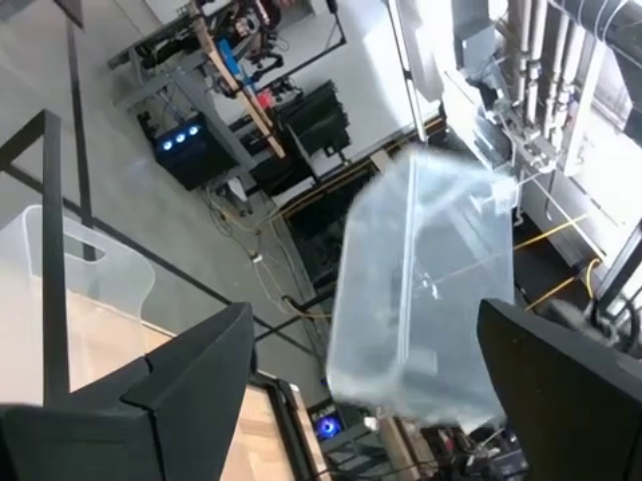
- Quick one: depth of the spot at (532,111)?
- 3.934 meters.
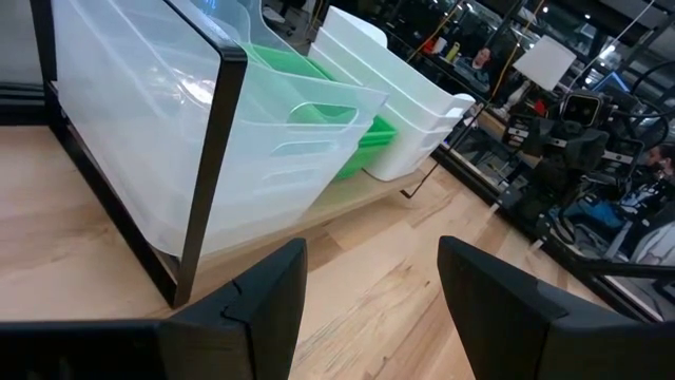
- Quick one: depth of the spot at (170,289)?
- 0.225 meters.
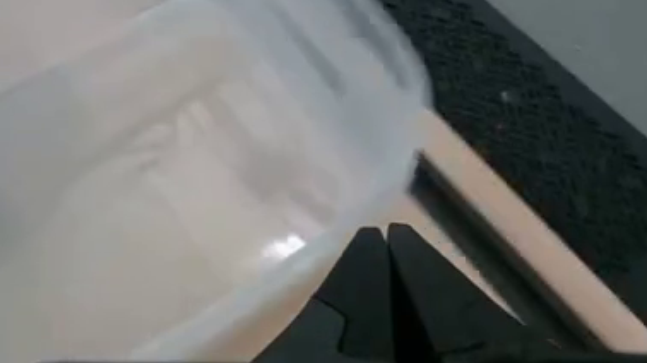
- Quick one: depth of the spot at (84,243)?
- 0.231 meters.
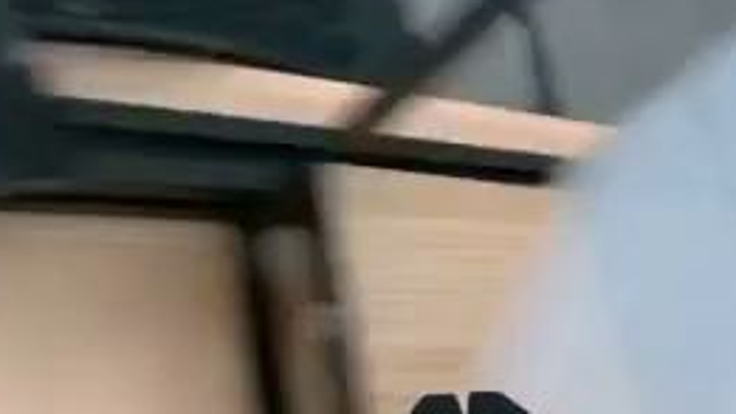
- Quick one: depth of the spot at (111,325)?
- 0.203 meters.
